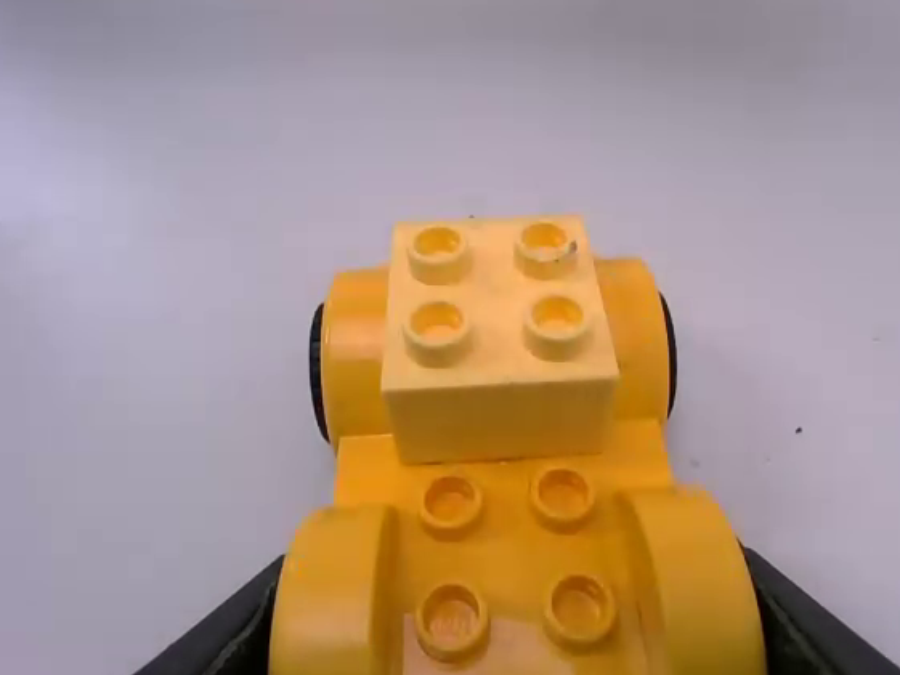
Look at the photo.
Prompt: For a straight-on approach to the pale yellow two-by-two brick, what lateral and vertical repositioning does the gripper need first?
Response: 0.1 inches left and 1.4 inches up

